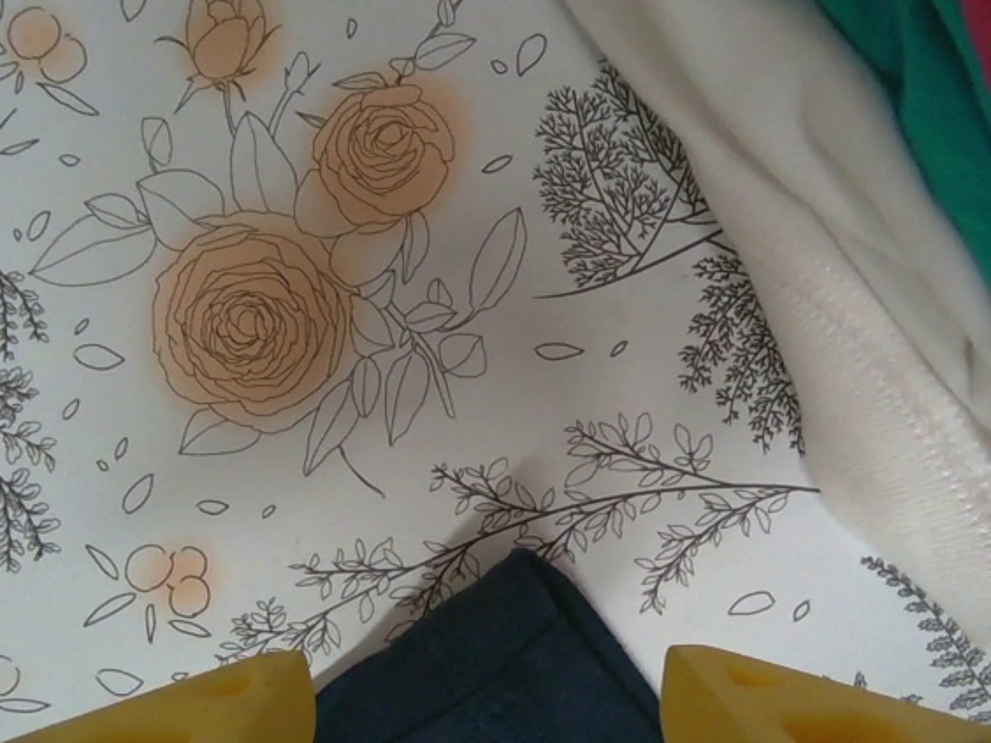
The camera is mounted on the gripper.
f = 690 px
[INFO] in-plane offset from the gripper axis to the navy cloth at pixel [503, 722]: Right by 0.3 centimetres, down by 3.4 centimetres.
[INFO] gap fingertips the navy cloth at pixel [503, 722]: 4.1 centimetres.
